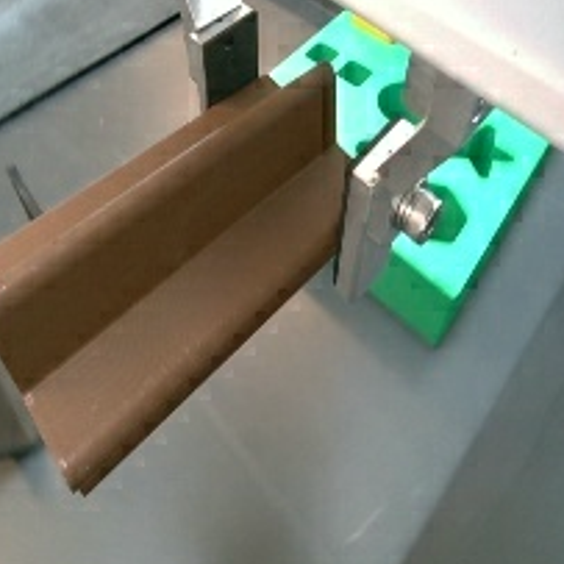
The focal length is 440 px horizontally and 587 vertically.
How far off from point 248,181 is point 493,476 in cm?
19.7

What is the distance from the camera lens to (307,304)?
351mm

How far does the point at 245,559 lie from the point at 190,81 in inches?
15.37

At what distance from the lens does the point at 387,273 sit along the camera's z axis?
1.078 feet

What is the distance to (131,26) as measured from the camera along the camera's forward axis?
52.8 cm

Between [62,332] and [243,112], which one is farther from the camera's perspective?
[243,112]

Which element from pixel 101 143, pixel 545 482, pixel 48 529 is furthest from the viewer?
pixel 101 143

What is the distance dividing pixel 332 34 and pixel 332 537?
0.36 m

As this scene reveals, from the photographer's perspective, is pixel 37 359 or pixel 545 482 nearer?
pixel 37 359

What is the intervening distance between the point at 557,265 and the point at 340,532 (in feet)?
0.84

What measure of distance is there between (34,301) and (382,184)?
125mm

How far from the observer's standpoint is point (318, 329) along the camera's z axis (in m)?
0.34

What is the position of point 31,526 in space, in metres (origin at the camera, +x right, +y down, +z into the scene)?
(-0.160, 0.117, 0.268)

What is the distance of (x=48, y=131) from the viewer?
454mm

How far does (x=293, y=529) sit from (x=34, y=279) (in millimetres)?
195

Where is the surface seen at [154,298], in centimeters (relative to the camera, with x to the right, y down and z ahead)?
(-5.1, 0.5, 17.3)

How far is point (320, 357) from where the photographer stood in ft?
1.08

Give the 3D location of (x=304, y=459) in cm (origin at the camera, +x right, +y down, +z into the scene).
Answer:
(1.5, 9.0, 29.1)

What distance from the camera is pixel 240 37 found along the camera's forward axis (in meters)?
0.20

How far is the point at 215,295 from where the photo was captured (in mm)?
175

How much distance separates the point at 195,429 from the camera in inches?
11.82

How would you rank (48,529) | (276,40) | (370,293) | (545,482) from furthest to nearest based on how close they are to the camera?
(276,40), (370,293), (48,529), (545,482)

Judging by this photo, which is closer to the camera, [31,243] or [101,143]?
[31,243]
